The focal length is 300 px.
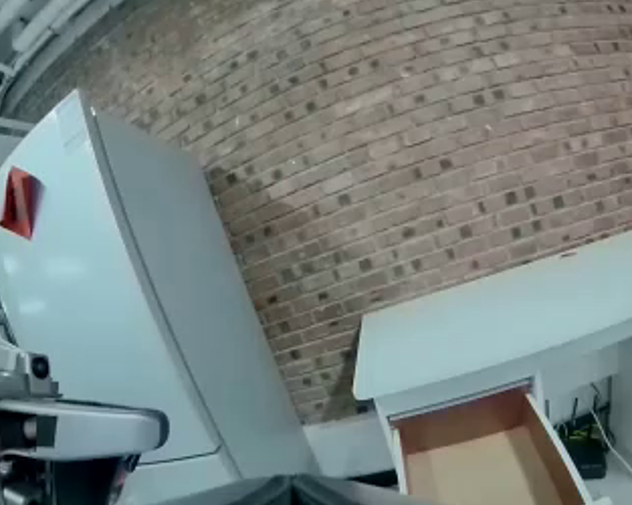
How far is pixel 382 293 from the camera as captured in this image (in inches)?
42.53

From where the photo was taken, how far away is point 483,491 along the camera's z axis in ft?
1.445

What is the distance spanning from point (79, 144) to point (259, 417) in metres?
0.846

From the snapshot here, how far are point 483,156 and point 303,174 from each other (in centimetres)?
63.1

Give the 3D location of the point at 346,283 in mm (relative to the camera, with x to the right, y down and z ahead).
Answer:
(110, 111, 1096)

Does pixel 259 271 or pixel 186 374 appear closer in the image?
pixel 186 374

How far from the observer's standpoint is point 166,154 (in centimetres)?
86.8

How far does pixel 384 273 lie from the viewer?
1.078 metres

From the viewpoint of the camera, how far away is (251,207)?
1.139m

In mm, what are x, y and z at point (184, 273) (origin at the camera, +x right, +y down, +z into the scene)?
(-329, 45, 727)

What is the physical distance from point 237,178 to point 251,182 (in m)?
0.060

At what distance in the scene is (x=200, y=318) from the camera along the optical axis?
72.1 centimetres

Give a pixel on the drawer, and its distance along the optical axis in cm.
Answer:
(491, 457), 50.3 cm

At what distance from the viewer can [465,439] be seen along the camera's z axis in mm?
561

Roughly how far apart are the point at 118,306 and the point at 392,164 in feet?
3.077

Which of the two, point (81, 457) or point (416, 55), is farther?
point (416, 55)

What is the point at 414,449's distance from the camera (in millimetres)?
581

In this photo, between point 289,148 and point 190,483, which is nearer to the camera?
point 190,483
